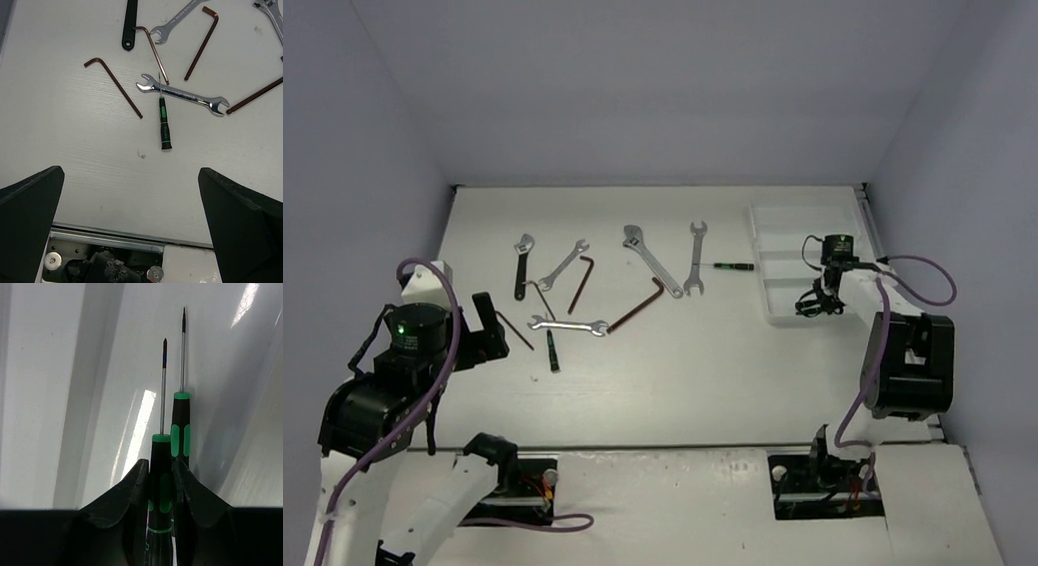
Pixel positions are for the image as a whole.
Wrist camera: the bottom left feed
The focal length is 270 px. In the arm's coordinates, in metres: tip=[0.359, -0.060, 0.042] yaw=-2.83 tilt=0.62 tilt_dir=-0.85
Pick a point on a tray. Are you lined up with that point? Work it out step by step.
Tray: pixel (26, 380)
Where the gripper would land if it went straight down: (160, 466)
Error right in the image ≈ -0.115 m
Error up in the image ≈ 0.040 m
Image right, in the arm's axes = (cos(yaw), sin(yaw)) = (cos(-2.83), sin(-2.83)) = (-0.952, -0.307)
Image up, in the arm's axes = (-sin(yaw), cos(yaw)) = (0.307, -0.952)
Move = error right × image right + error up × image up = -0.115 × (-0.952, -0.307) + 0.040 × (0.307, -0.952) = (0.122, -0.003) m
New position = tip + move = (0.359, -0.060) + (0.122, -0.003) = (0.481, -0.063) m
Distance to move = √(0.122² + (-0.003)²) = 0.122 m
Lined up (within 0.02 m)? 0.122 ≥ 0.02, so no
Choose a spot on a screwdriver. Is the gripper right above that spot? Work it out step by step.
Screwdriver: pixel (160, 444)
Where the gripper would land if it went straight down: (160, 466)
Error right in the image ≈ 0.002 m
Error up in the image ≈ 0.015 m
Image right, in the arm's axes = (cos(yaw), sin(yaw)) = (cos(-2.83), sin(-2.83)) = (-0.952, -0.307)
Image up, in the arm's axes = (-sin(yaw), cos(yaw)) = (0.307, -0.952)
Move = error right × image right + error up × image up = 0.002 × (-0.952, -0.307) + 0.015 × (0.307, -0.952) = (0.003, -0.015) m
New position = tip + move = (0.359, -0.060) + (0.003, -0.015) = (0.362, -0.075) m
Distance to move = √(0.003² + (-0.015)²) = 0.015 m
Lined up (within 0.02 m)? 0.015 < 0.02, so yes
